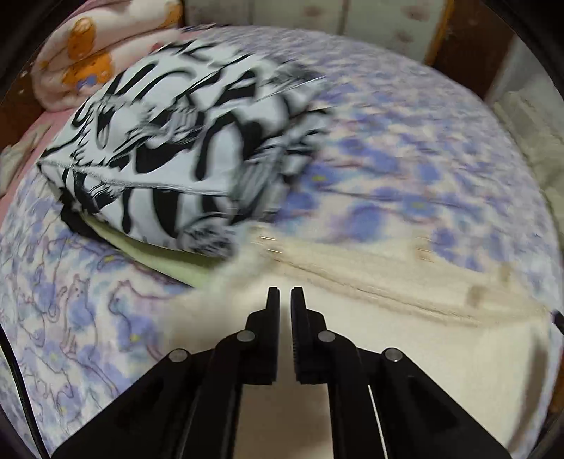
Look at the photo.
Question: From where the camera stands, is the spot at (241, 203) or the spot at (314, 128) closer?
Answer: The spot at (241, 203)

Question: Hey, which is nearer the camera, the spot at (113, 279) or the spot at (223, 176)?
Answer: The spot at (223, 176)

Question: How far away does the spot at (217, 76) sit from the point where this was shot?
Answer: 16.9 cm

